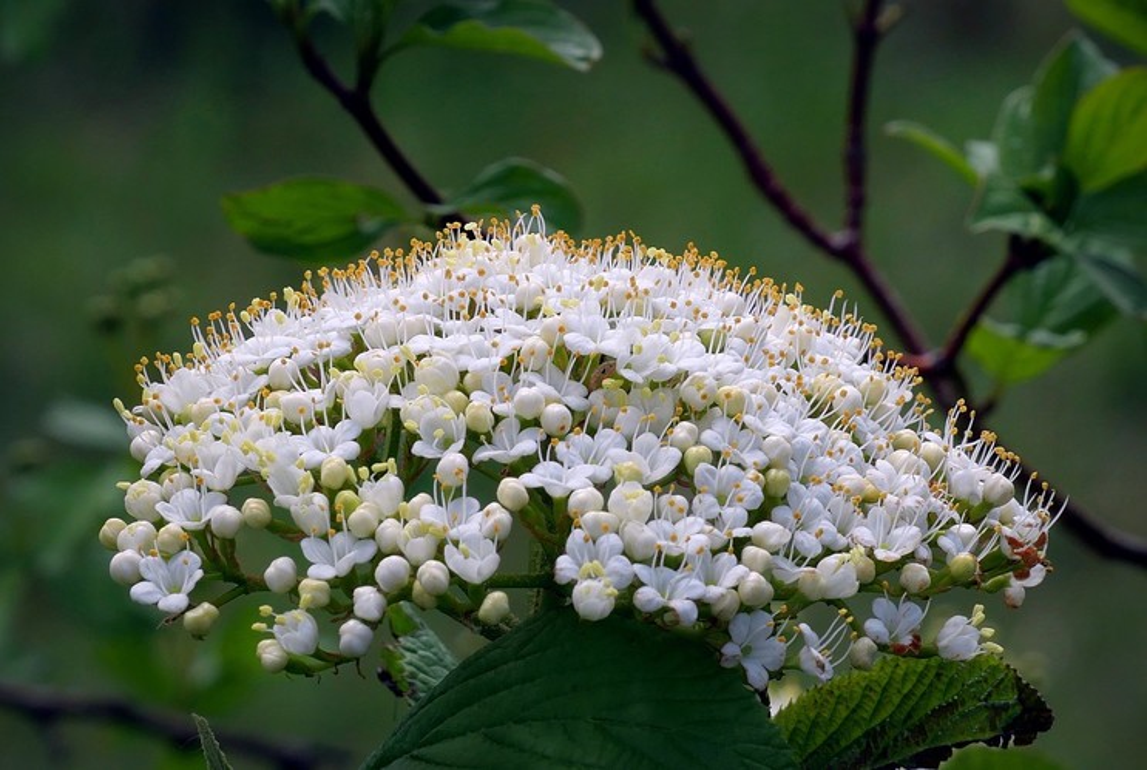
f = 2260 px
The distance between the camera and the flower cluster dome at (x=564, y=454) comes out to 201 mm.
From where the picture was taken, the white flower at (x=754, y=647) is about 197 mm away.
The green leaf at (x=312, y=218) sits 277 mm from the camera.
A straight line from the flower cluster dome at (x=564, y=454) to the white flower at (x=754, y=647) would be 24 mm long.
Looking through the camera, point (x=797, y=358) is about 223 mm away.
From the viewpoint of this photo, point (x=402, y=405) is 208 mm away.
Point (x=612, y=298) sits 220 mm from the camera.
